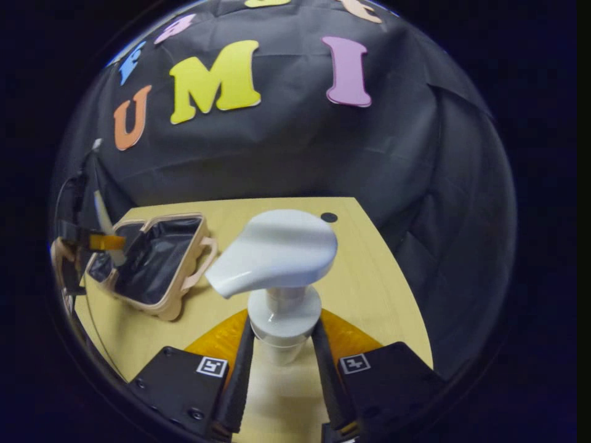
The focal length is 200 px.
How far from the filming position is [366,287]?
1.252 ft

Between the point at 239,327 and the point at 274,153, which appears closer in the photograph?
the point at 239,327

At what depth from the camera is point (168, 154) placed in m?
0.580

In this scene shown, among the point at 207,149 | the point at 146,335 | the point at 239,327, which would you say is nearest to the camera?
the point at 239,327

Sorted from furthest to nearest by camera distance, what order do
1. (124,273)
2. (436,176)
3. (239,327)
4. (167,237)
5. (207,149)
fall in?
1. (436,176)
2. (207,149)
3. (167,237)
4. (124,273)
5. (239,327)

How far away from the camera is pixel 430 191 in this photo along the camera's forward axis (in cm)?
72.5

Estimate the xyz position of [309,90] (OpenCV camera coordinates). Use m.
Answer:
(0.051, -0.451, 0.461)

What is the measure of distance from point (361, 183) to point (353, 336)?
0.682 meters

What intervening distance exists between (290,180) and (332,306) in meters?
0.488

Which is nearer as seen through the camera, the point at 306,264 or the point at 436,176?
the point at 306,264

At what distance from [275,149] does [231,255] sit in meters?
0.598

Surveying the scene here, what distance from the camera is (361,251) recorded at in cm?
47.6

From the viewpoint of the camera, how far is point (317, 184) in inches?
27.02

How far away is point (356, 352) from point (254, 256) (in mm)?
74

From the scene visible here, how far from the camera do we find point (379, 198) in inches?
28.88

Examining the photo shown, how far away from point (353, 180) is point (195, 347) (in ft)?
2.327

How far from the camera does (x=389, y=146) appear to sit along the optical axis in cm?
60.5

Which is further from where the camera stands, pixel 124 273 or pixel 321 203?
pixel 321 203

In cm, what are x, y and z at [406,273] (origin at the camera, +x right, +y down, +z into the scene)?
(60.6, 31.3, 89.6)

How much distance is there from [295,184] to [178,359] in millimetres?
669

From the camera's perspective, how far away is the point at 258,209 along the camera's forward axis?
2.132 feet

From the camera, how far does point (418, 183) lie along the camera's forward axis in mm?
702

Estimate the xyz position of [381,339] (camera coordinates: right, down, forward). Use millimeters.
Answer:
(165, 245, 272)
